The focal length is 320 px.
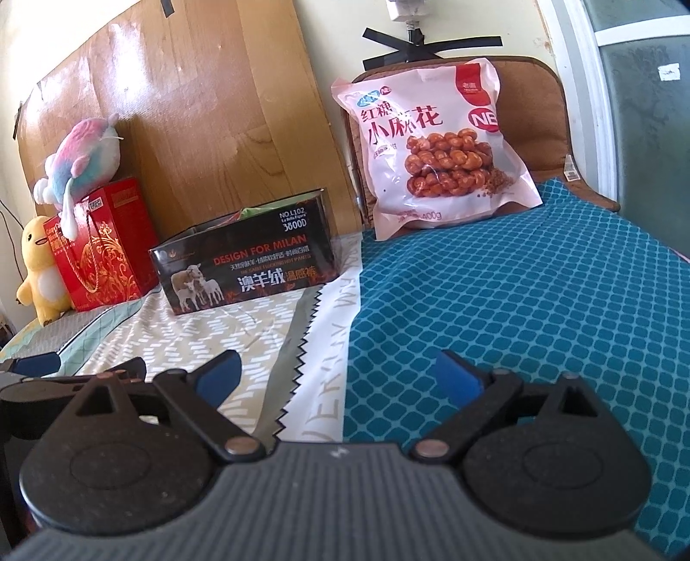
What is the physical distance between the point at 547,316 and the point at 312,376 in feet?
0.498

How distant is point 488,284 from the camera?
223mm

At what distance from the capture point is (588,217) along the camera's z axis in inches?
10.38

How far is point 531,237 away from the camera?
0.265m

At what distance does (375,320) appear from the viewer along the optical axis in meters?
0.211

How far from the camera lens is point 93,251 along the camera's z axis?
0.430 meters

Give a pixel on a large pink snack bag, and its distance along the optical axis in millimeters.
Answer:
[431, 151], 334 millimeters

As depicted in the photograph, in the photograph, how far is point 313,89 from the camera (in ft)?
1.310

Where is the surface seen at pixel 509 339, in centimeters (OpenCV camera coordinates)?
(10.2, 3.7, 16.6)

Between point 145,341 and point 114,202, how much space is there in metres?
0.271

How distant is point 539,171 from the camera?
0.418 metres

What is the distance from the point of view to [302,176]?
479 millimetres

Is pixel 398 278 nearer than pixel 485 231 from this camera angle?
Yes

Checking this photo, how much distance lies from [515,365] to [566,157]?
45.7 cm

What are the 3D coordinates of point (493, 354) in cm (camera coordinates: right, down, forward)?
(8.8, 4.4, 16.1)

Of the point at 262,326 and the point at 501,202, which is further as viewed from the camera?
the point at 501,202

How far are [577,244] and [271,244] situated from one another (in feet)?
0.946
